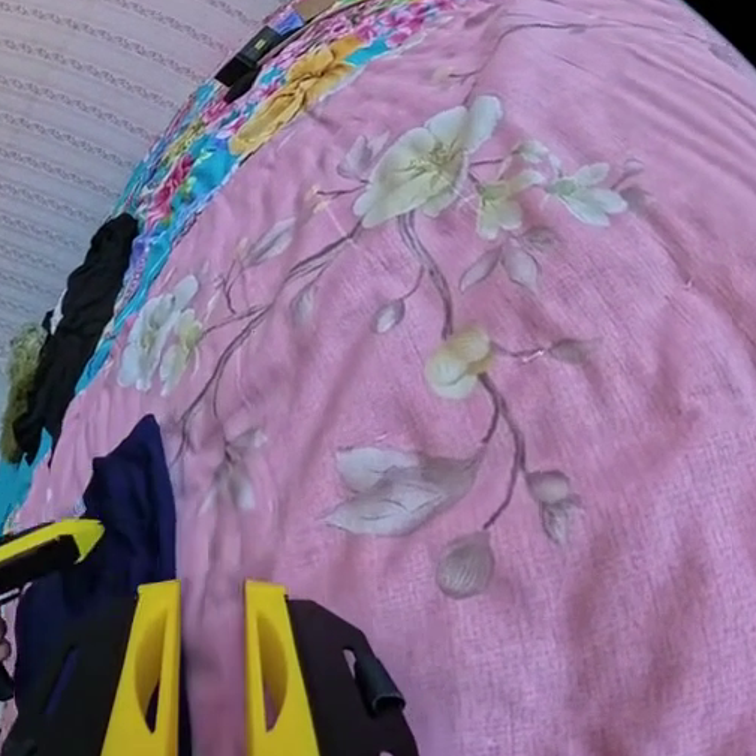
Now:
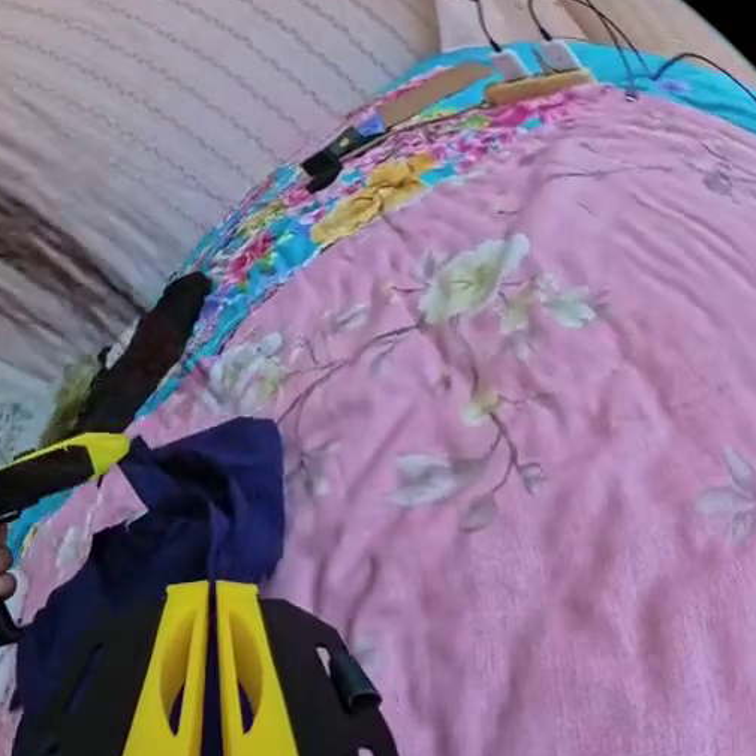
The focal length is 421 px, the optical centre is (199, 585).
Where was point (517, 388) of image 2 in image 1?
[519, 330]
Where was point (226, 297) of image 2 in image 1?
[152, 236]
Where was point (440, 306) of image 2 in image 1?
[383, 203]
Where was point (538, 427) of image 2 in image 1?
[559, 399]
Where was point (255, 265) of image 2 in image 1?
[176, 195]
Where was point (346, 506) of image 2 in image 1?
[277, 530]
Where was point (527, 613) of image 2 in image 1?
[528, 755]
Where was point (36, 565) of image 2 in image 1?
hidden
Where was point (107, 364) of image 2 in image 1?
[50, 330]
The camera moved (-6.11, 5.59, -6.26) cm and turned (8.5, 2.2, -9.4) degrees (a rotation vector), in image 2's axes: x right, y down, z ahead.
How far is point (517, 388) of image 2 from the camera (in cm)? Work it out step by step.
In image 1: (519, 330)
Lens distortion: too large to triangulate
Depth by eye: about 17.3 cm
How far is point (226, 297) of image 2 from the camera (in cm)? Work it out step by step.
In image 1: (152, 236)
Lens distortion: too large to triangulate
Depth by eye: about 67.9 cm
